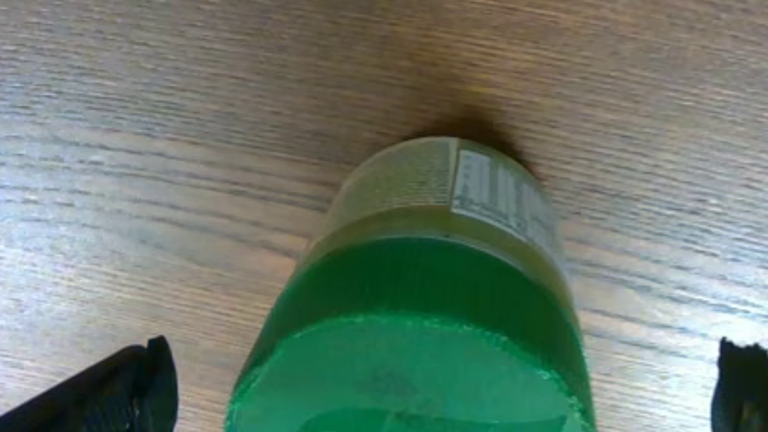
When the white barcode label at pixel (497,196) is moved to the green-lidded container at pixel (411,396), is the motion up or down in the image?
Answer:
Down.
Based on the image, should the gripper go right or left to line up with the white barcode label at pixel (497,196)?
Answer:
Right.
